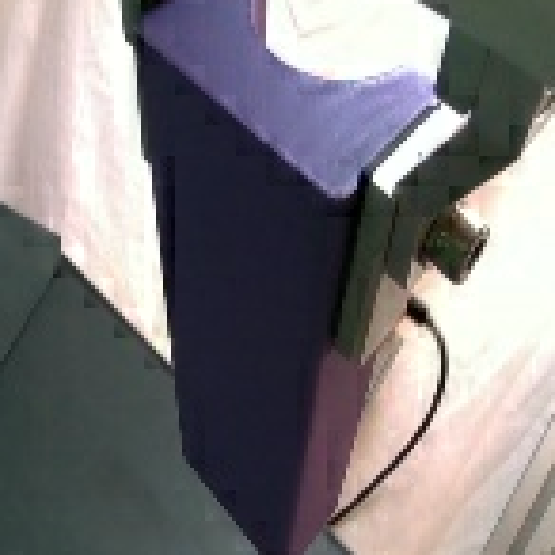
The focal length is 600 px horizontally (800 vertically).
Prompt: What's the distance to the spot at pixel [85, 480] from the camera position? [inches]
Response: 18.5 in, roughly.

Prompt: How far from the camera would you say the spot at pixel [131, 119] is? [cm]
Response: About 73.3 cm.

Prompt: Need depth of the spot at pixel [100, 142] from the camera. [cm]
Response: It's about 74.4 cm away.

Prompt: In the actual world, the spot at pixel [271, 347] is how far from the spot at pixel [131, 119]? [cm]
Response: About 63.7 cm.

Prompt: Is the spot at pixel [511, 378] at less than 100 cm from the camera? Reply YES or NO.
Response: YES.

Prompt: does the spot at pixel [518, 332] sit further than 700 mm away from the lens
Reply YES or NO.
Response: NO.

